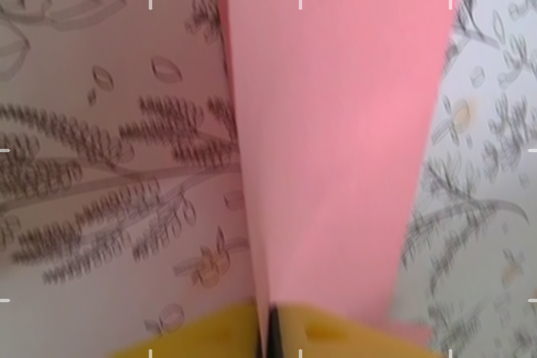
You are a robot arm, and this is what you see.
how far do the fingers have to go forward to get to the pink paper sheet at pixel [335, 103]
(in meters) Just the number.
0.053
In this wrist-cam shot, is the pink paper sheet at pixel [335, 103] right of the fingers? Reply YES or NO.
YES
